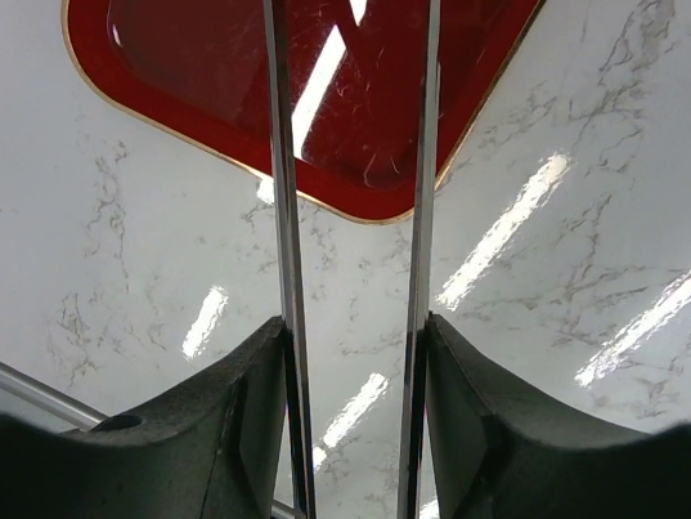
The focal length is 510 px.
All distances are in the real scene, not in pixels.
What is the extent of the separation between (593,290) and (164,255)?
0.739ft

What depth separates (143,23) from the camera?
21.9cm

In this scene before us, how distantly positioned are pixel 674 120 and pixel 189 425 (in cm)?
22.1

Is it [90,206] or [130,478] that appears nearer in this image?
[130,478]

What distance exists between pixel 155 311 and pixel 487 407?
10.07 inches

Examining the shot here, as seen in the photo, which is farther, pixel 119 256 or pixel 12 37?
pixel 119 256

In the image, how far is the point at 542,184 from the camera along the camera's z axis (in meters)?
0.225

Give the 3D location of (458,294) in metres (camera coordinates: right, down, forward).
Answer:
(0.058, 0.018, 0.258)

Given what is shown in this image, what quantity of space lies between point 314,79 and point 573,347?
0.614 ft

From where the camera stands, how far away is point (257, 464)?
101 millimetres

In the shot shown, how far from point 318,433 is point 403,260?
0.139m

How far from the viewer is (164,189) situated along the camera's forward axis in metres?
0.259

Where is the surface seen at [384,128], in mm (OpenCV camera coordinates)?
(17, -58, 223)

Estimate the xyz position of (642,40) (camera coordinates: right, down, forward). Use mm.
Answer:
(116, -85, 192)

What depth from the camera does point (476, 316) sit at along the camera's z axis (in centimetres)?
26.3

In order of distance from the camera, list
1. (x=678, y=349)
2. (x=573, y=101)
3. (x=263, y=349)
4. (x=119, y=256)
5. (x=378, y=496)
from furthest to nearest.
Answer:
(x=378, y=496) > (x=119, y=256) > (x=678, y=349) > (x=573, y=101) > (x=263, y=349)

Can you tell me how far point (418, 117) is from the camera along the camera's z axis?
21.7 centimetres

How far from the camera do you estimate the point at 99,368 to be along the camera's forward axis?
1.082 feet

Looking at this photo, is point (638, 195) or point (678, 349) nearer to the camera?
point (638, 195)

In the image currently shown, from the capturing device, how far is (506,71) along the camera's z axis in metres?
0.206

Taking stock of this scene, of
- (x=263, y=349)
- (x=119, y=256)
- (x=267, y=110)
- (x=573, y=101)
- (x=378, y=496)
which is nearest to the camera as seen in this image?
(x=263, y=349)

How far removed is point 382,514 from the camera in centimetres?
35.3

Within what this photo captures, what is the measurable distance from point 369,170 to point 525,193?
2.83 inches
